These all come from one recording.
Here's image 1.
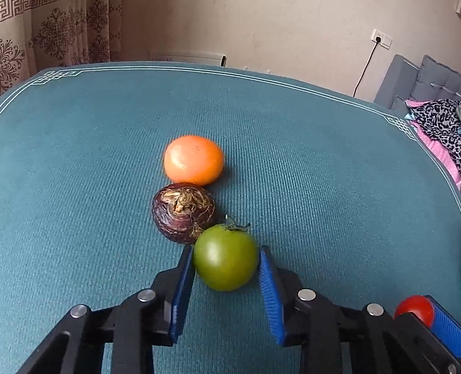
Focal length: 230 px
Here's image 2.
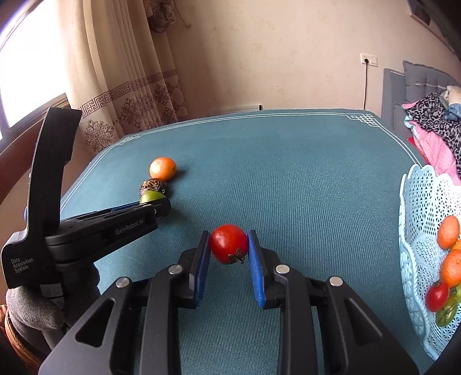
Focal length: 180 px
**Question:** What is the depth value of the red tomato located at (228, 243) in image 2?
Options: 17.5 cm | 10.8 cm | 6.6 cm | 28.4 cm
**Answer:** 10.8 cm

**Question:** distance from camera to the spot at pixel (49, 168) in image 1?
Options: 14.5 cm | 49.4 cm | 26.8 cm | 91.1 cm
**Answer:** 14.5 cm

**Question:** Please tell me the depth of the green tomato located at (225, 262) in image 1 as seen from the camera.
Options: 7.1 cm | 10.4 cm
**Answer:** 10.4 cm

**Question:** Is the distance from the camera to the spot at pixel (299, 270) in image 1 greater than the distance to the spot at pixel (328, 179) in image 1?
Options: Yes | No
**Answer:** No

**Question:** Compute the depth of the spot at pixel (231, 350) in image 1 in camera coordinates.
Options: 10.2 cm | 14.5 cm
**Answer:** 10.2 cm

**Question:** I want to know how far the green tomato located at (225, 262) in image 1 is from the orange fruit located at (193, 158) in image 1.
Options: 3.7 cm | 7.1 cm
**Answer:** 7.1 cm

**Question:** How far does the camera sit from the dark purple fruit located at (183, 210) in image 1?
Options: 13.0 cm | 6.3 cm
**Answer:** 13.0 cm

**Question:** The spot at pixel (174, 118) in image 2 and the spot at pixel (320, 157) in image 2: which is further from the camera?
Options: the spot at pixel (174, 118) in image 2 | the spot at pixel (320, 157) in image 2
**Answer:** the spot at pixel (174, 118) in image 2

